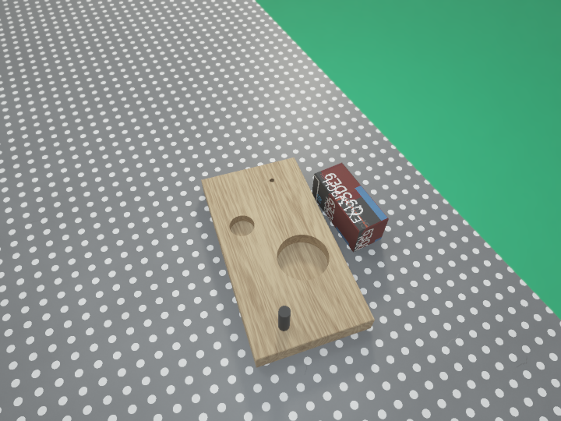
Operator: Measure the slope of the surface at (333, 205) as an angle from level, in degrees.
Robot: 89°
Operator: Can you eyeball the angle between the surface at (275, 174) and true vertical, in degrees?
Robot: 90°
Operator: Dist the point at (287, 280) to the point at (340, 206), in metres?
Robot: 0.07 m
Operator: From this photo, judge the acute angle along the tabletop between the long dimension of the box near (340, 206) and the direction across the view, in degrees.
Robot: 62°
